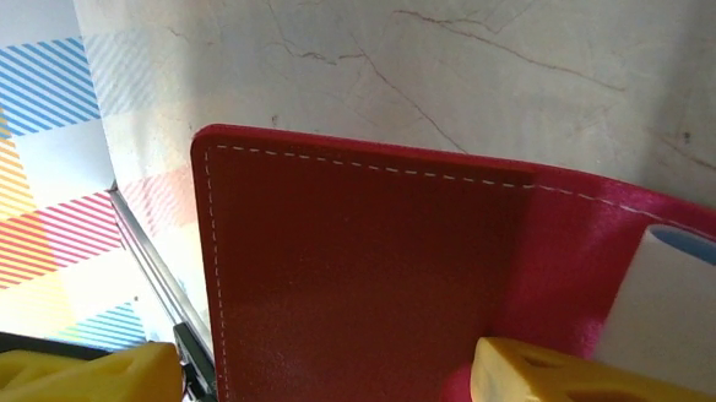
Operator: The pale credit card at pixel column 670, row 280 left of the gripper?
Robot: No
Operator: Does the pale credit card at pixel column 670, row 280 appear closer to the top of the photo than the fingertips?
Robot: Yes
